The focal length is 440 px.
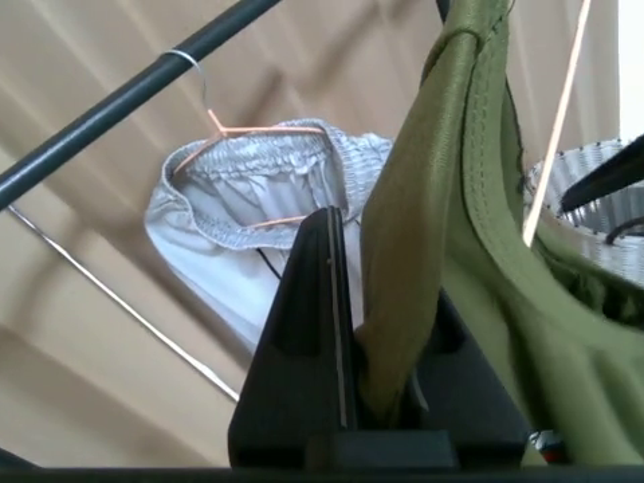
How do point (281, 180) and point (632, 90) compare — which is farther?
point (632, 90)

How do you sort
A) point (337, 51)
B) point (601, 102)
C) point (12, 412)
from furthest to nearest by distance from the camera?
point (601, 102), point (337, 51), point (12, 412)

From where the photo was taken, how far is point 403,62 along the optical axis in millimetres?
763

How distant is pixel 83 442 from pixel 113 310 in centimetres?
19.8

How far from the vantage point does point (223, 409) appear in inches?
27.69

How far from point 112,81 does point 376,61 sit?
17.01 inches

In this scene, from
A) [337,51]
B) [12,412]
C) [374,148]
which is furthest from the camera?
[337,51]

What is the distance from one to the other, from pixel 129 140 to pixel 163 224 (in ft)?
0.356

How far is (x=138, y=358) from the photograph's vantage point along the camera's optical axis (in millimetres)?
592

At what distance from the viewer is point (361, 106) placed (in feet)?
2.441

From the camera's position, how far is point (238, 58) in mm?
584

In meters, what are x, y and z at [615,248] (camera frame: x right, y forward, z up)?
(0.540, 0.795, -0.014)

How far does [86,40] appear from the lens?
0.455m

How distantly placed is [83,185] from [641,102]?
57.14 inches

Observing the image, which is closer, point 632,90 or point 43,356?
point 43,356

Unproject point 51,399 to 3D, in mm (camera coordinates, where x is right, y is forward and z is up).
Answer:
(-347, 547, -203)

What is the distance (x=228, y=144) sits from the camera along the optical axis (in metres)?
0.433

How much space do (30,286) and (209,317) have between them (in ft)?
0.745

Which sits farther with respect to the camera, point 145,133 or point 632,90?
point 632,90

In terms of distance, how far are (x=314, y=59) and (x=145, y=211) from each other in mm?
344

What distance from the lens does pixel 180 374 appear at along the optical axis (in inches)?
24.93

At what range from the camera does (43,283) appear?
0.492 m

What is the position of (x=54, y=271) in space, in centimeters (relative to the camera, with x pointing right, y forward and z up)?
(-30.6, 48.8, -3.4)
